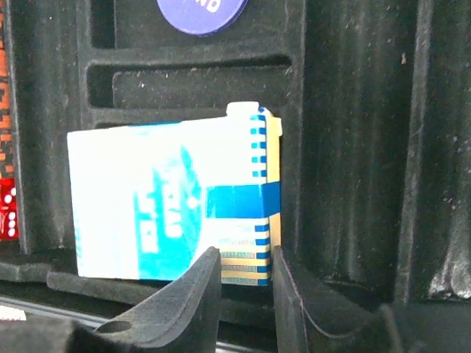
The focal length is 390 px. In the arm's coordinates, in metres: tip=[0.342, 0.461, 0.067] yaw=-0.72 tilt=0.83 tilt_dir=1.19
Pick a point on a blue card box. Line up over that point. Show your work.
Blue card box: pixel (159, 207)
Where the gripper would land: (247, 252)
Error right in the picture ~ -0.035 m
Error up in the picture ~ 0.017 m
Picture right, in the arm's axes = (cos(yaw), sin(yaw)) = (cos(-0.72), sin(-0.72)) = (0.752, -0.659)
Picture up, in the arm's axes = (-sin(yaw), cos(yaw)) = (0.659, 0.752)
Move = error right * picture right + error up * picture up = -0.035 * (0.752, -0.659) + 0.017 * (0.659, 0.752) = (-0.015, 0.036) m
Goal = tip + move = (0.342, 0.461) + (-0.015, 0.036) = (0.327, 0.497) m
Distance to move = sqrt((-0.015)**2 + 0.036**2) = 0.039 m
Lined up before the move (within 0.02 m)? 0.039 >= 0.02, so no
